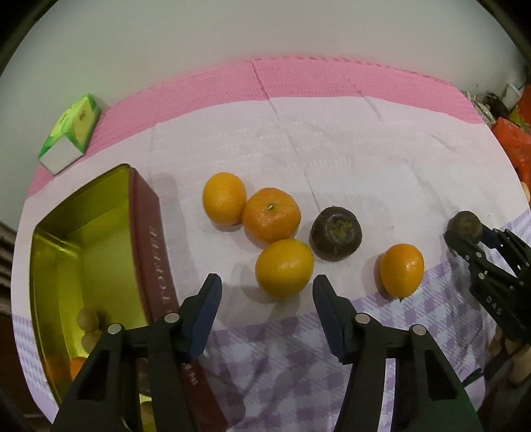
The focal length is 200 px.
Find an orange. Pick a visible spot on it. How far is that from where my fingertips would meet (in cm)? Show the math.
Where the fingertips would meet: pixel (265, 278), depth: about 13.1 cm
Orange: pixel (271, 215), depth: about 12.8 cm
Ahead = object depth - fingertip depth = 12.8 - 13.1 = -0.3 cm
Right of the fingertips: about 0.4 cm
Down from the fingertips: about -4.1 cm
Straight-line distance = sqrt(ahead^2 + right^2 + down^2) = sqrt((-0.3)^2 + 0.4^2 + (-4.1)^2) = 4.1 cm
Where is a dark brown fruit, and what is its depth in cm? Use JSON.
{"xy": [336, 230], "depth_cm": 13.2}
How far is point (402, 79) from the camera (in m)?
0.261
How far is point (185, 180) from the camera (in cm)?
17.8
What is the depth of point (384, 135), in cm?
19.5
